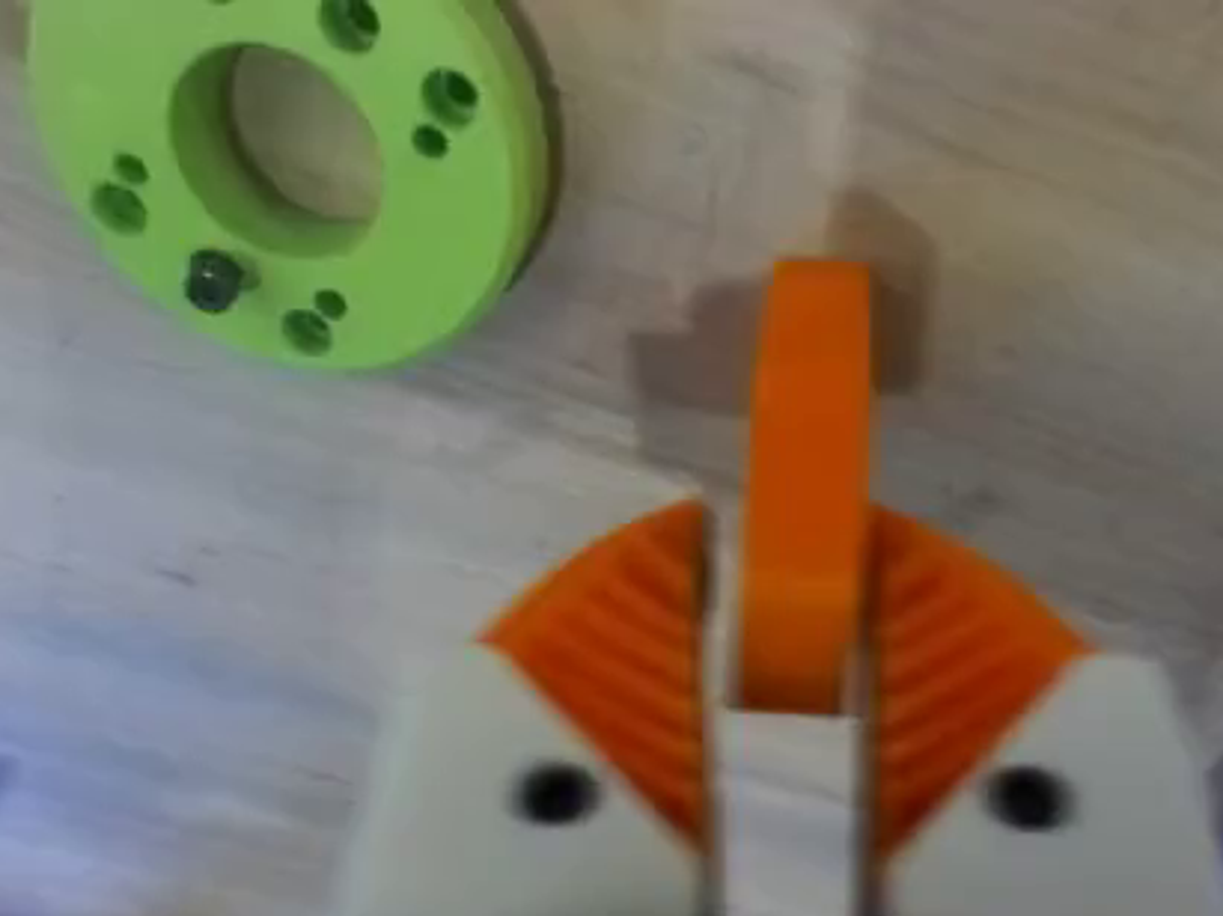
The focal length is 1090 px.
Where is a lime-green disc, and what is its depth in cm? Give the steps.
Pixel: (322, 292)
Edge pixels: (63, 184), (543, 184)
Size in pixels = 543 − 63 = 480 px
True size ≈ 8.9 cm
Distance = focal length × true size ÷ size in pixels = 1090 × 8.9 ÷ 480 = 20.2 cm
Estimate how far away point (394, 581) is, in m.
0.279
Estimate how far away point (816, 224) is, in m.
0.221
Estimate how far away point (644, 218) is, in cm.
22.2
